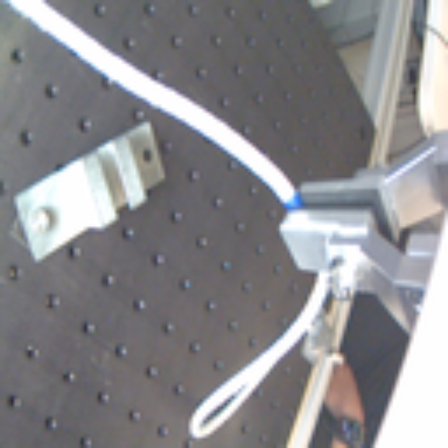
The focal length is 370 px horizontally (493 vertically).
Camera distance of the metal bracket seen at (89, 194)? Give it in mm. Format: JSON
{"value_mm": 183}
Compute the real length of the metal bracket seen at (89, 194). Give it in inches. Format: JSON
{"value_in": 3.5}
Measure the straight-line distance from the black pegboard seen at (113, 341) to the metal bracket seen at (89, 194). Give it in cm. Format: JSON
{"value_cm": 7.5}
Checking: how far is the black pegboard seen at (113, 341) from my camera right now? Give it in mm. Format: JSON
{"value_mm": 217}
